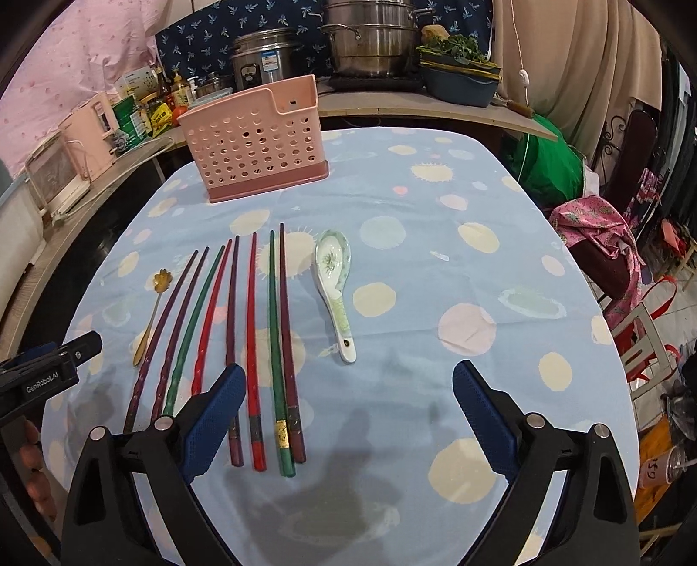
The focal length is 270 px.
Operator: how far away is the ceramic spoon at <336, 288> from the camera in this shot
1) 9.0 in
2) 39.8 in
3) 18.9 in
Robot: 1) 9.0 in
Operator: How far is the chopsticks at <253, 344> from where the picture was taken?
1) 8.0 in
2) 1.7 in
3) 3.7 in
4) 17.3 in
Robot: 1) 8.0 in
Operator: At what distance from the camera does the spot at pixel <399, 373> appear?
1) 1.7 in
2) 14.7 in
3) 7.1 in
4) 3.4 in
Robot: 3) 7.1 in
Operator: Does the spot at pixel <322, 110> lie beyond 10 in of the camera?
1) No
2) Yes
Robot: 2) Yes
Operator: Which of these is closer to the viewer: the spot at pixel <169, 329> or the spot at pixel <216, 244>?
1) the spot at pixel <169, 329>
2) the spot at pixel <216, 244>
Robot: 1) the spot at pixel <169, 329>
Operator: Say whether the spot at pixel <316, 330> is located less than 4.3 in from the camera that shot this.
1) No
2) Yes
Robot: 1) No
